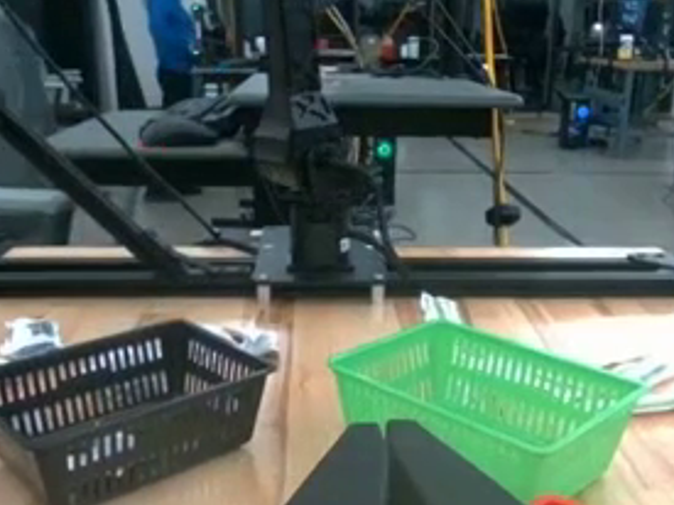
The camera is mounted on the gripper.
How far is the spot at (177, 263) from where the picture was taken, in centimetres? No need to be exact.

77 cm

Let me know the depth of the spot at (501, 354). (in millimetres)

512 mm

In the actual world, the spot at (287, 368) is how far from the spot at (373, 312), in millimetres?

149 mm

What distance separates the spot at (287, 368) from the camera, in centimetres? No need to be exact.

60 cm

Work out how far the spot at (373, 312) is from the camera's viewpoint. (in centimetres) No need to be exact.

72 cm

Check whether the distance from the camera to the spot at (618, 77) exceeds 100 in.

yep

